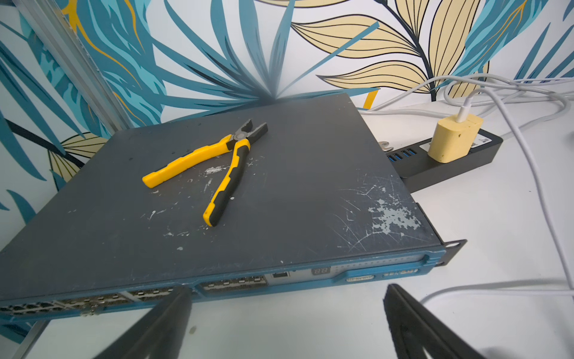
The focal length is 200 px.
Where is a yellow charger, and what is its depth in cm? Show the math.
Position in the image: (453, 139)
Opposite edges: (436, 127), (471, 145)
Apparent span = √((471 − 436)² + (145 − 127)²) = 39 px
Real span ≈ 4.7 cm
Depth = focal length × real span ÷ apparent span = 200 × 4.7 ÷ 39 = 24.1 cm
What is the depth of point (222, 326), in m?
0.180
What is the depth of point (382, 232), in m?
0.174
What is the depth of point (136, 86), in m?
0.386
